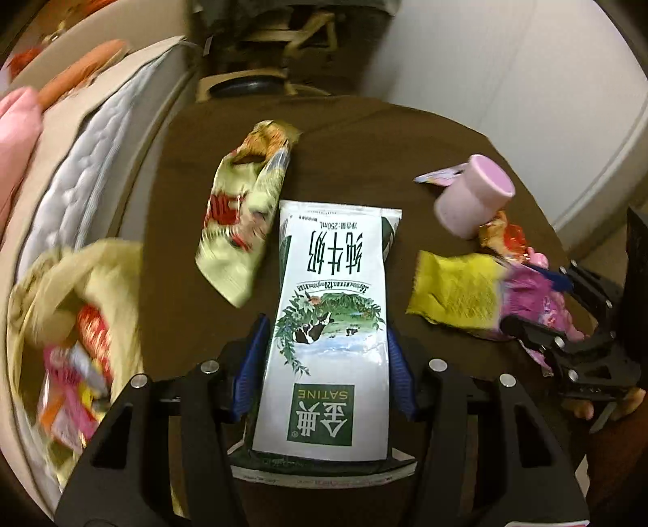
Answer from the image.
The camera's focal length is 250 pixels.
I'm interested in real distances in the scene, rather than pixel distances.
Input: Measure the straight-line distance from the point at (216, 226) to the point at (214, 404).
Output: roughly 11.0 cm
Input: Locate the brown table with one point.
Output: (344, 134)
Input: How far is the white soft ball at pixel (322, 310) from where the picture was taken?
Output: No white soft ball in view, so I can't say.
